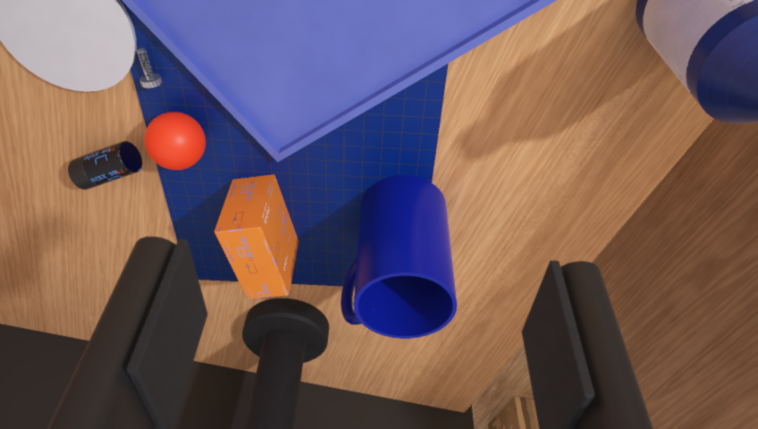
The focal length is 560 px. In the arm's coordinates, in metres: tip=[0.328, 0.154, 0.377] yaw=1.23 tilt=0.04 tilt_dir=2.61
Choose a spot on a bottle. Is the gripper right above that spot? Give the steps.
Bottle: at (709, 51)
Spot straight below the gripper: above the picture
Offset right in the picture ≈ 0.167 m
Offset up in the picture ≈ -0.032 m
Picture right, in the arm's axes = (cos(yaw), sin(yaw)) = (cos(1.23), sin(1.23)) = (0.334, 0.942)
Picture up, in the arm's axes = (-sin(yaw), cos(yaw)) = (-0.942, 0.334)
Move = offset right · picture right + offset up · picture up = 0.167 · (0.334, 0.942) + (-0.032) · (-0.942, 0.334) = (0.086, 0.147) m
New position = tip + move = (0.328, 0.154) + (0.086, 0.147) = (0.414, 0.301) m
Length of the move = √(0.086² + 0.147²) = 0.170 m
Lined up (within 0.02 m)? 0.170 ≥ 0.02, so no
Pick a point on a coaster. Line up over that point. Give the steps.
Coaster: at (71, 40)
Spot straight below the gripper: above the picture
Offset right in the picture ≈ -0.211 m
Offset up in the picture ≈ -0.092 m
Picture right, in the arm's axes = (cos(yaw), sin(yaw)) = (cos(1.23), sin(1.23)) = (0.334, 0.942)
Picture up, in the arm's axes = (-sin(yaw), cos(yaw)) = (-0.942, 0.334)
Move = offset right · picture right + offset up · picture up = -0.211 · (0.334, 0.942) + (-0.092) · (-0.942, 0.334) = (0.016, -0.229) m
New position = tip + move = (0.328, 0.154) + (0.016, -0.229) = (0.344, -0.075) m
Length of the move = √(0.016² + (-0.229)²) = 0.230 m
Lined up before the move (within 0.02 m)? 0.230 ≥ 0.02, so no
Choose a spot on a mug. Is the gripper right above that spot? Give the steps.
Mug: at (397, 248)
Spot straight below the gripper: above the picture
Offset right in the picture ≈ 0.022 m
Offset up in the picture ≈ -0.196 m
Picture right, in the arm's axes = (cos(yaw), sin(yaw)) = (cos(1.23), sin(1.23)) = (0.334, 0.942)
Picture up, in the arm's axes = (-sin(yaw), cos(yaw)) = (-0.942, 0.334)
Move = offset right · picture right + offset up · picture up = 0.022 · (0.334, 0.942) + (-0.196) · (-0.942, 0.334) = (0.192, -0.045) m
New position = tip + move = (0.328, 0.154) + (0.192, -0.045) = (0.520, 0.109) m
Length of the move = √(0.192² + (-0.045)²) = 0.197 m
Lined up (within 0.02 m)? 0.197 ≥ 0.02, so no
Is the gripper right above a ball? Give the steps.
Ball: at (174, 140)
Spot straight below the gripper: above the picture
Offset right in the picture ≈ -0.140 m
Offset up in the picture ≈ -0.147 m
Picture right, in the arm's axes = (cos(yaw), sin(yaw)) = (cos(1.23), sin(1.23)) = (0.334, 0.942)
Picture up, in the arm's axes = (-sin(yaw), cos(yaw)) = (-0.942, 0.334)
Move = offset right · picture right + offset up · picture up = -0.140 · (0.334, 0.942) + (-0.147) · (-0.942, 0.334) = (0.092, -0.181) m
New position = tip + move = (0.328, 0.154) + (0.092, -0.181) = (0.420, -0.027) m
Length of the move = √(0.092² + (-0.181)²) = 0.203 m
Lined up (within 0.02 m)? 0.203 ≥ 0.02, so no
